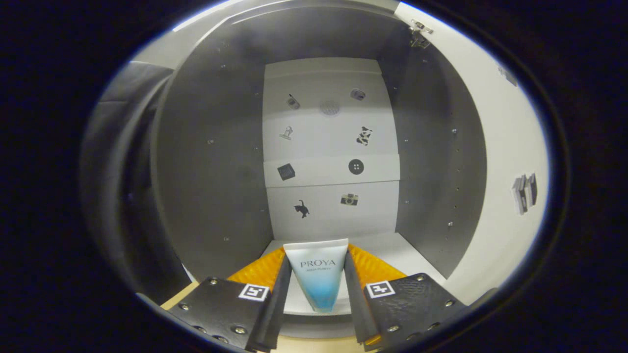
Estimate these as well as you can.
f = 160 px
- the white back panel near (x=331, y=147) depth value: 12.0 centimetres
- the white back panel near (x=331, y=147) / the spot at (x=353, y=187) distance: 3.9 centimetres
- distance camera to the spot at (x=276, y=77): 11.5 centimetres
- distance from camera to the spot at (x=353, y=187): 12.2 centimetres
- foreground pick, the spot at (x=299, y=136) vs the spot at (x=248, y=205): the spot at (x=248, y=205)
- estimated 3D distance, the spot at (x=411, y=213) to the spot at (x=373, y=231): 3.8 centimetres
- Distance (the spot at (x=376, y=79), the spot at (x=299, y=136)): 9.7 centimetres
- the spot at (x=373, y=231) depth estimate: 12.4 centimetres
